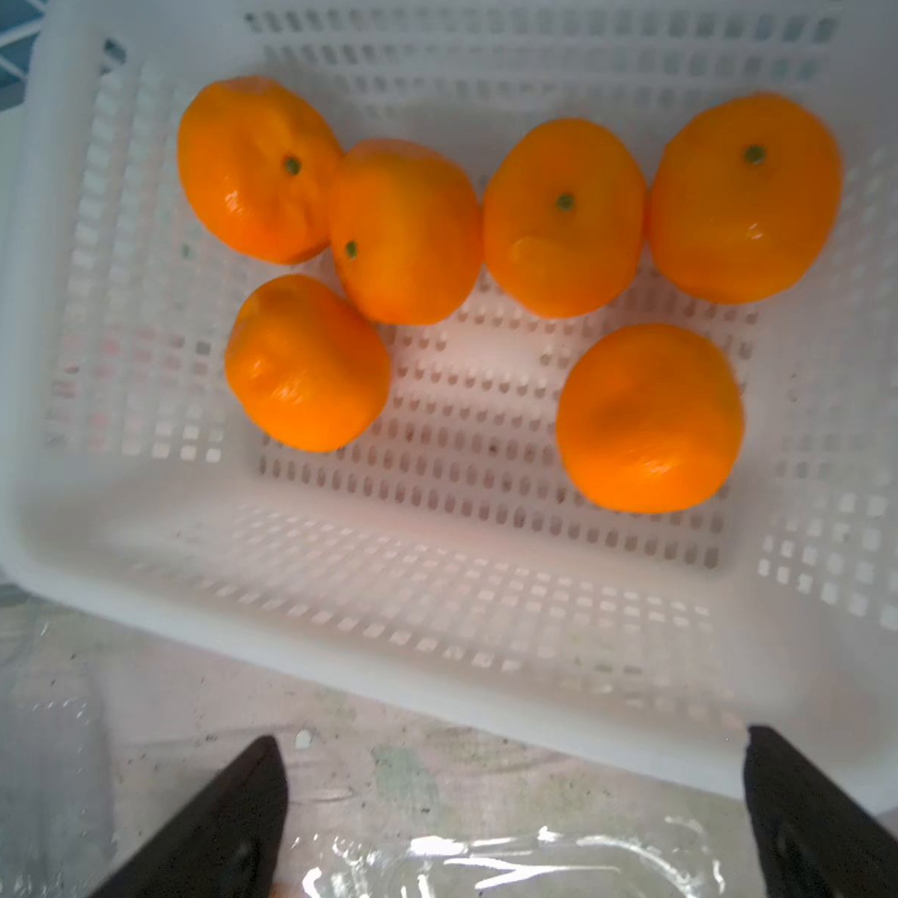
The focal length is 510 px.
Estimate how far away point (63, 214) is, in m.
0.20
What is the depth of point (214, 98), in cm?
21.8
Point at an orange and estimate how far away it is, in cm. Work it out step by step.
Location: (751, 170)
Endpoints: (657, 169), (832, 228)
Size in pixels = sqrt((832 - 657)**2 + (228 - 169)**2) = 185 px
Physical size ~ 6.7 cm
Depth = focal length * physical size / size in pixels = 510 * 6.7 / 185 = 18.5 cm
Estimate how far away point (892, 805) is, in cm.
14.0
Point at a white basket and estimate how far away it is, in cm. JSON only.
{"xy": [412, 569], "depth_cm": 23.9}
